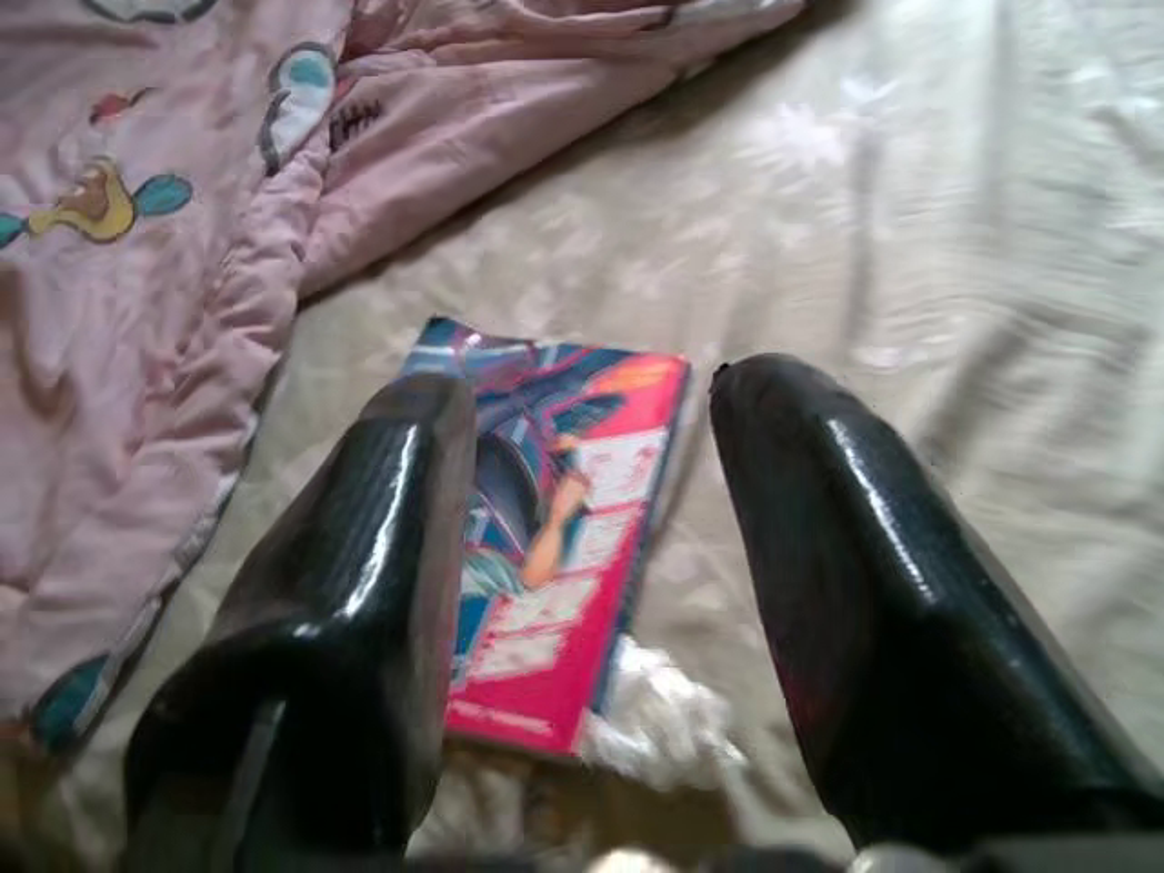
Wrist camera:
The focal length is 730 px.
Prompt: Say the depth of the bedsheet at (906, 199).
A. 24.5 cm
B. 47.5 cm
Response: B.

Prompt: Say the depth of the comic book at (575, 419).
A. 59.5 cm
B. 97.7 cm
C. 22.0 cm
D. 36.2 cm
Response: D.

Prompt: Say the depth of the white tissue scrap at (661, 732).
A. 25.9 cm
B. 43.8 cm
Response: A.

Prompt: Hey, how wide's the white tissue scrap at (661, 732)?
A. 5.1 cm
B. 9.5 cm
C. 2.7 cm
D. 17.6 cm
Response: A.

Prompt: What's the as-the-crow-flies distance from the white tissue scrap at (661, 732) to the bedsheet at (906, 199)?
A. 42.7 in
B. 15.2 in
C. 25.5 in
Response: B.

